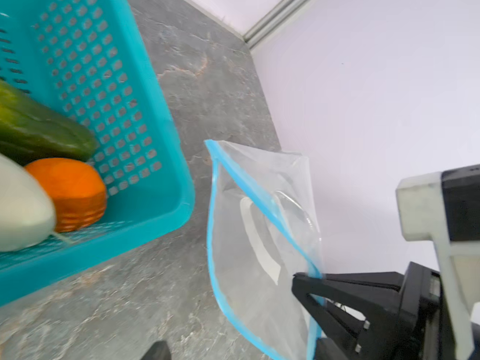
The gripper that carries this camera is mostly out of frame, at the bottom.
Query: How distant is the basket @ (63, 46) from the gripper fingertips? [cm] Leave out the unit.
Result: 27.8
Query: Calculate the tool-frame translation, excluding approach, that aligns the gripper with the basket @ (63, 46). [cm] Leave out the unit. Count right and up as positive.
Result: -15.4, 11.4
